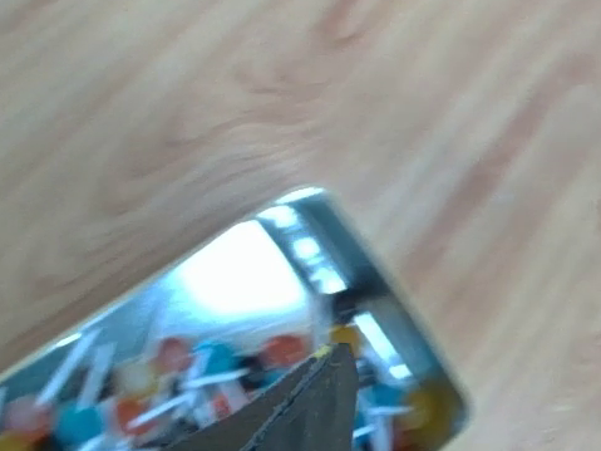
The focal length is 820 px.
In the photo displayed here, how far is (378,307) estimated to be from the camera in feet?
1.114

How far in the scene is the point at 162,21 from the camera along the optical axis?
1.153 feet

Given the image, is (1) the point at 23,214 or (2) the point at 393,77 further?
(2) the point at 393,77

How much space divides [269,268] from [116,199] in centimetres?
6.2

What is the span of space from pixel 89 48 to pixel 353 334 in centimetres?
15.0

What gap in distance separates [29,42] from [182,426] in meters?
0.153

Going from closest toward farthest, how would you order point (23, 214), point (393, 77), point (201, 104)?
point (23, 214)
point (201, 104)
point (393, 77)

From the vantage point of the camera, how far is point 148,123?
1.126 ft

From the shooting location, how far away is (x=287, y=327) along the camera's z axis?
33.9cm

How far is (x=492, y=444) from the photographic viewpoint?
361 millimetres

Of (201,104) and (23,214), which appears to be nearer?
(23,214)

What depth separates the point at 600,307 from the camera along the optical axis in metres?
0.389

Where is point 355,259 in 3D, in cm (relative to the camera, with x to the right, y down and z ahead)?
(2.4, 1.4, 33.9)

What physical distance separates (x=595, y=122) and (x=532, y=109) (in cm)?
3.9

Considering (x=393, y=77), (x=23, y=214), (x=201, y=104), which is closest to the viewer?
(x=23, y=214)

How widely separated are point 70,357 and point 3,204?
0.196ft

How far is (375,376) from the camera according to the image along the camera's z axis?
34.1cm

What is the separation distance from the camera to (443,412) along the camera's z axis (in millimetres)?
337

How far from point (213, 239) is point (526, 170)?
15.4 cm

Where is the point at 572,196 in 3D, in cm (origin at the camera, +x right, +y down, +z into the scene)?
(13.6, -1.5, 39.5)

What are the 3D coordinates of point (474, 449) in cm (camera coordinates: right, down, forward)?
(7.8, 10.1, 35.9)

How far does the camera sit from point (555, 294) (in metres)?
0.383

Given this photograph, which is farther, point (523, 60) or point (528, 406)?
point (523, 60)
